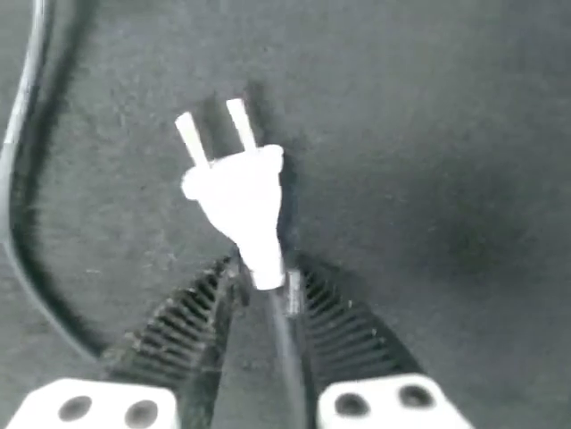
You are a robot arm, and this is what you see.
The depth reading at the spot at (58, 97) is 9.8cm.
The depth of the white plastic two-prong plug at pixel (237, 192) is 9.8cm.
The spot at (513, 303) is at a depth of 12.0cm.
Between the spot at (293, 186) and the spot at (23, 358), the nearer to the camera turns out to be the spot at (293, 186).
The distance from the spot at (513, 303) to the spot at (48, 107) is 13.7cm.
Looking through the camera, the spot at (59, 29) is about 9.1cm away.
